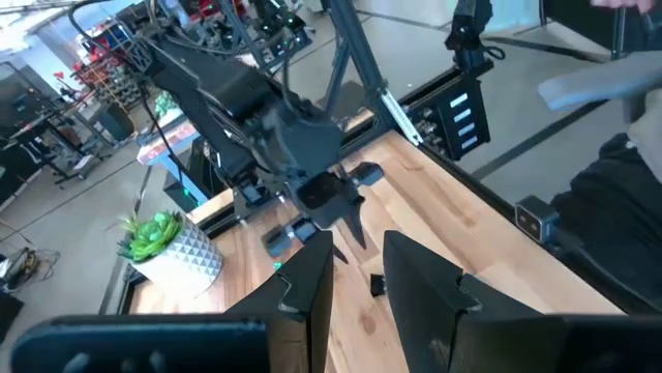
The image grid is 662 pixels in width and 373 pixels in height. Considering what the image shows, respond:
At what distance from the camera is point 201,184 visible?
1893 mm

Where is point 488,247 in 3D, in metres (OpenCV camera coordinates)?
(0.220, 0.082, 0.473)

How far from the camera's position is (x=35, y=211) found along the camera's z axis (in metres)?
4.927

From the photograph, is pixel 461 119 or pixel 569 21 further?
pixel 569 21

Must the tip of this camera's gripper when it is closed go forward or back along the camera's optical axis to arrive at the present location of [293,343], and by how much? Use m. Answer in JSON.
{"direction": "back", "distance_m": 0.066}

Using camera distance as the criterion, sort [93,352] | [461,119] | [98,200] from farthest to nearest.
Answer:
[98,200] > [461,119] > [93,352]

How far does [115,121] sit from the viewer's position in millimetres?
5289

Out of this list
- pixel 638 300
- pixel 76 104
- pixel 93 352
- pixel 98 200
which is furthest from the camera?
pixel 76 104

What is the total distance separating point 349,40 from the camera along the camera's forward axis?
0.672 m

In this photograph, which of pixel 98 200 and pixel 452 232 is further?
pixel 98 200

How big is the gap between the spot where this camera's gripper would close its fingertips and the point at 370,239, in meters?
0.481

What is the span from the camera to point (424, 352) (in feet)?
0.246

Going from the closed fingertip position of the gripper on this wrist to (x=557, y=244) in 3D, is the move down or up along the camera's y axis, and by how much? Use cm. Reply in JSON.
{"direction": "down", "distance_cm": 5.0}

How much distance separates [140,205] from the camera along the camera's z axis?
139.34 inches

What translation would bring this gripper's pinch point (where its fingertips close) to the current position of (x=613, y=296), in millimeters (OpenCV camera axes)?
(296, 98, 252)

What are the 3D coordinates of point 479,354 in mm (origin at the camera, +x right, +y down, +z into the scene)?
(24, 27, 54)

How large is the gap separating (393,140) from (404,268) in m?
0.706

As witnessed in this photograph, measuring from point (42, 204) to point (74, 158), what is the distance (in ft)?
2.730

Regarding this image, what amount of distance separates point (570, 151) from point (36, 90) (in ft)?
20.749

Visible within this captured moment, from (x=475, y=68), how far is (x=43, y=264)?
14.689ft

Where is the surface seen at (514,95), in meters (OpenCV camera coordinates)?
(1.175, -0.604, 2.156)

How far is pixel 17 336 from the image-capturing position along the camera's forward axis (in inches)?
104.76

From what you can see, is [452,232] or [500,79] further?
[500,79]

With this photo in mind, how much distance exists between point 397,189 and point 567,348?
617 millimetres

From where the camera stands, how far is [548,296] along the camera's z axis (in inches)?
15.43

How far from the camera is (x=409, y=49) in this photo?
3.435 meters

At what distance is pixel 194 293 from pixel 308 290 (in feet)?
2.280
